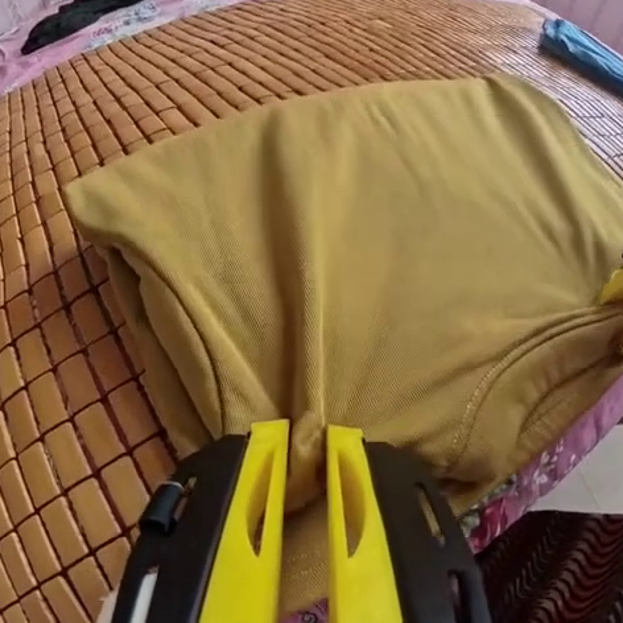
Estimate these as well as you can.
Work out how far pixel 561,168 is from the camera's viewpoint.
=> About 31.6 centimetres.
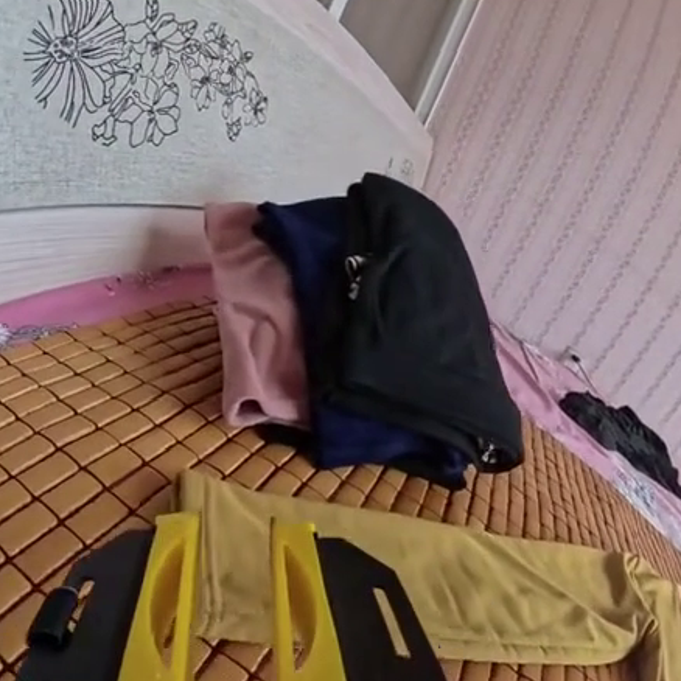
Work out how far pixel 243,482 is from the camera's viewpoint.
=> About 41.7 centimetres.
